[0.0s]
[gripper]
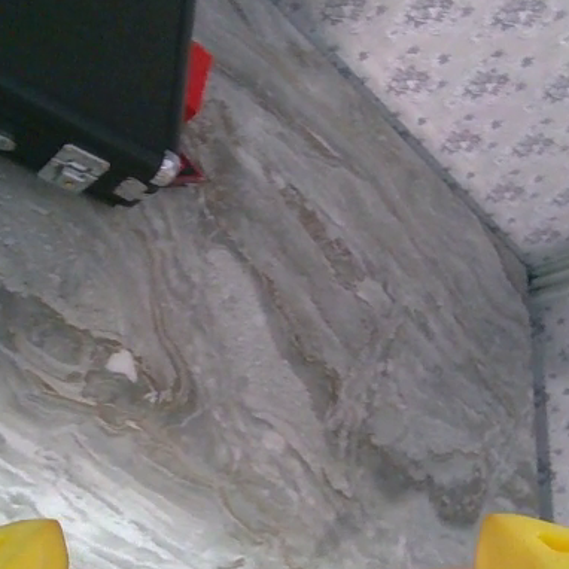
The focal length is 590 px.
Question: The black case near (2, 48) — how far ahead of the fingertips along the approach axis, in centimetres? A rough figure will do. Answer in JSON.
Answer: {"answer_cm": 24}

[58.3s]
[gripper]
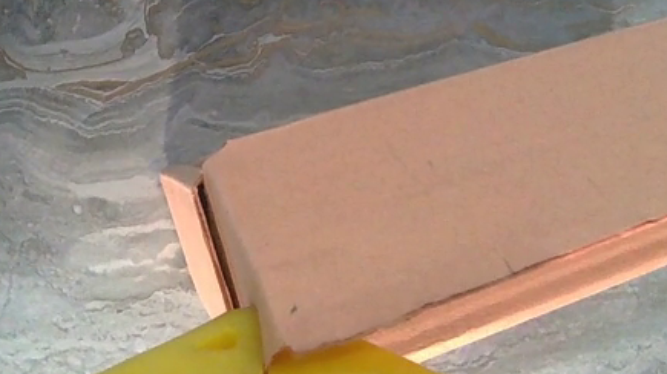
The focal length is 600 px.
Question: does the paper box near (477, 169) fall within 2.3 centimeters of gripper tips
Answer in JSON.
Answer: {"answer": false}

